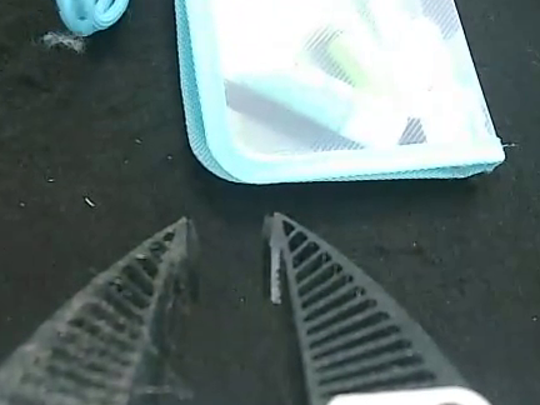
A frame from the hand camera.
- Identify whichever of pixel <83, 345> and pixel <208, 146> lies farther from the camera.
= pixel <208, 146>
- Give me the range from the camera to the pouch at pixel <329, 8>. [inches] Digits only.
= 10.7
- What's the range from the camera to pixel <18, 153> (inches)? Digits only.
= 8.3
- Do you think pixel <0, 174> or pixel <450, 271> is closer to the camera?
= pixel <0, 174>
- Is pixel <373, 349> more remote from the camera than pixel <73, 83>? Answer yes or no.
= no
